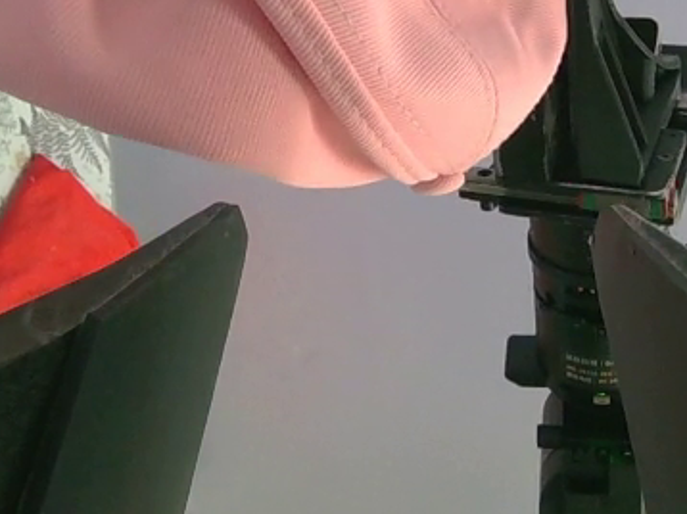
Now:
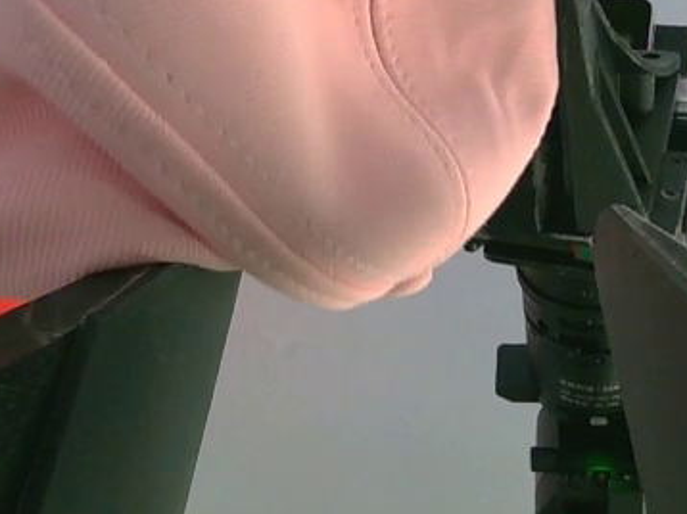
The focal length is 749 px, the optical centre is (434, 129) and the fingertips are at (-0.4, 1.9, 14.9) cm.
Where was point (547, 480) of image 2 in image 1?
[552, 458]
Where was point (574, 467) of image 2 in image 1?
[578, 442]
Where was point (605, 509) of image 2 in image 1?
[606, 484]
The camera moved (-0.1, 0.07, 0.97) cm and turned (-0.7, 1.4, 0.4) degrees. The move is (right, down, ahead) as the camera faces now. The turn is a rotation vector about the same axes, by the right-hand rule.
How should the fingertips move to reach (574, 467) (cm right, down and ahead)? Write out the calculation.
Same point in image 1: (578, 442)
Lens distortion: too large to triangulate
Estimated depth ≈ 30.2 cm
Right of the camera ≈ 5.7 cm
Down from the camera ≈ 13.8 cm
Offset = (right, down, depth) - fingertips = (5.7, 13.8, 30.2) - (-0.4, 1.9, 14.9) = (6.1, 11.9, 15.3) cm
If I closed now, would that point be between the fingertips? no
